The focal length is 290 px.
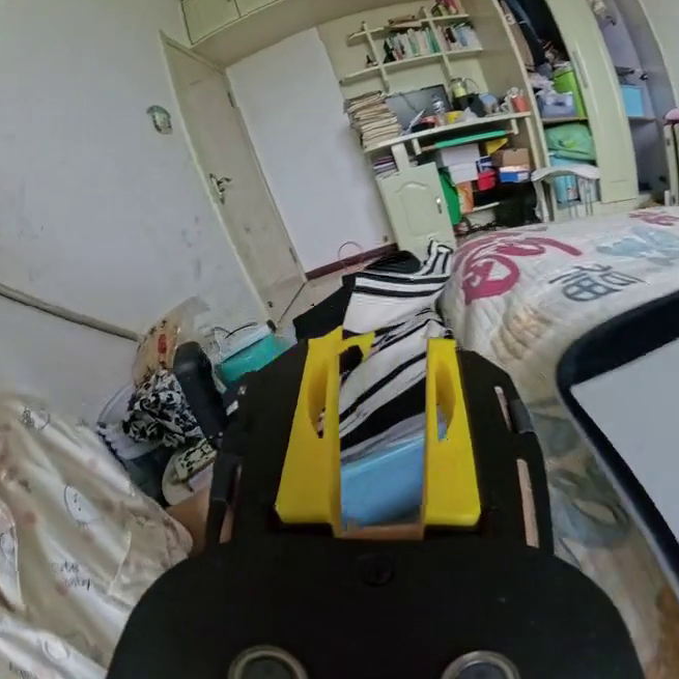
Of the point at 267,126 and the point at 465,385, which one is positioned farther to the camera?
the point at 267,126

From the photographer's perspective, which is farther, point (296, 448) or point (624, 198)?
point (624, 198)

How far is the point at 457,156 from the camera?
68.51 inches

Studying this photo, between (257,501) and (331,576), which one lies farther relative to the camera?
(257,501)

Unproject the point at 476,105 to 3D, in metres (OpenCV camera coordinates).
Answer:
(0.880, -1.647, 1.509)

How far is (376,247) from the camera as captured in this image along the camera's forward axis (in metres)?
2.411

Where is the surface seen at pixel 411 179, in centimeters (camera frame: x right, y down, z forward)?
(43.1, -103.1, 169.1)

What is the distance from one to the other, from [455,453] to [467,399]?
20 mm

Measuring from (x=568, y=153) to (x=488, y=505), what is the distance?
2.409 meters

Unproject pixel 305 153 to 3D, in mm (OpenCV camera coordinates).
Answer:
(-317, -1495, 2124)

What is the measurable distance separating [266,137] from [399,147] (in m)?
1.172

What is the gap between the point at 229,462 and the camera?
7.3cm

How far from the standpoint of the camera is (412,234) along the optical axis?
1.841 m

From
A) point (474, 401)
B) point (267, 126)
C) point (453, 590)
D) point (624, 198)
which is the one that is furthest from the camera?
point (267, 126)

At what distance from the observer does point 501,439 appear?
6.9 cm

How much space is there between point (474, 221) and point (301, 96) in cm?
172.2

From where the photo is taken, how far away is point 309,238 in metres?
2.478

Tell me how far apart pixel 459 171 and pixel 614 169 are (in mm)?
1201

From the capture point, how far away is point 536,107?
1.251m

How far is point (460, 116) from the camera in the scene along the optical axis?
1531mm

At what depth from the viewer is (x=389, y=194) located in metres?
1.762

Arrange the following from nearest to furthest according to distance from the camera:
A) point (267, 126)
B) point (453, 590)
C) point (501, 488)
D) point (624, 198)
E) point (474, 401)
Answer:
1. point (453, 590)
2. point (501, 488)
3. point (474, 401)
4. point (624, 198)
5. point (267, 126)

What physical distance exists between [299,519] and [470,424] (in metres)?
0.052
